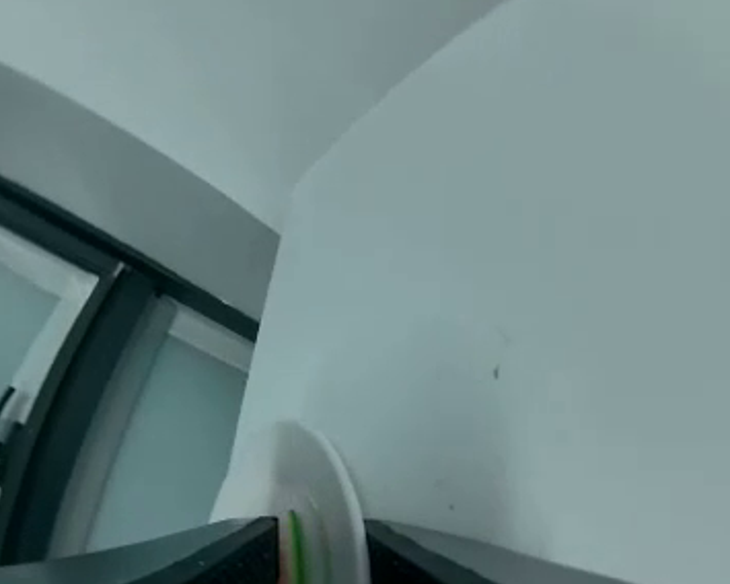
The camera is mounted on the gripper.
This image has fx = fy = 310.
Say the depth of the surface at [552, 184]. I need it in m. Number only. 0.152
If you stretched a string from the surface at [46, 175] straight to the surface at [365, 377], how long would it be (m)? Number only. 0.634
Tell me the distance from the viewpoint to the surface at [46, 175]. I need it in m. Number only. 0.376
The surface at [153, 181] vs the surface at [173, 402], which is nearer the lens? surface at [153, 181]
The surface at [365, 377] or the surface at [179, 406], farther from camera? surface at [179, 406]
